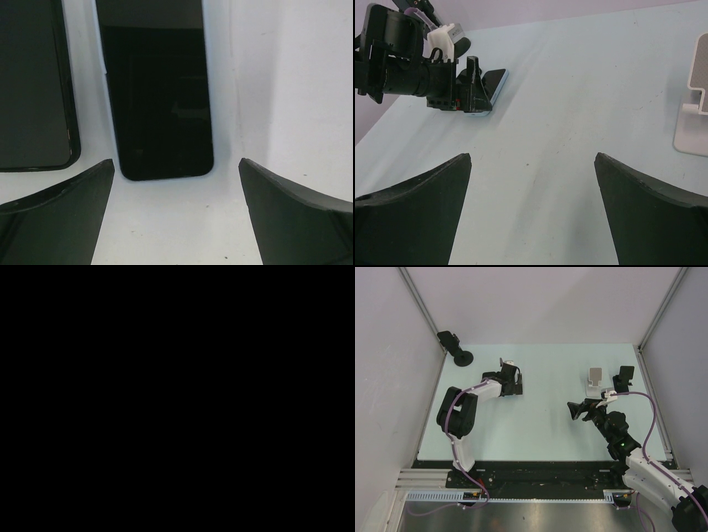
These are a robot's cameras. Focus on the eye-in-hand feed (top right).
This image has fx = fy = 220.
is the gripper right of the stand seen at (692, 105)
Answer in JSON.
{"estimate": false}

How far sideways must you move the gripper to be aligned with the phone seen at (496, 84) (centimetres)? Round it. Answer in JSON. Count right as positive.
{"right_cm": -9}

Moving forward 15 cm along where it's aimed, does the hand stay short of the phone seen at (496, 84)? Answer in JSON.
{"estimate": true}

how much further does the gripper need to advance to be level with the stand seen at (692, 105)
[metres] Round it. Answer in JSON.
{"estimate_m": 0.10}

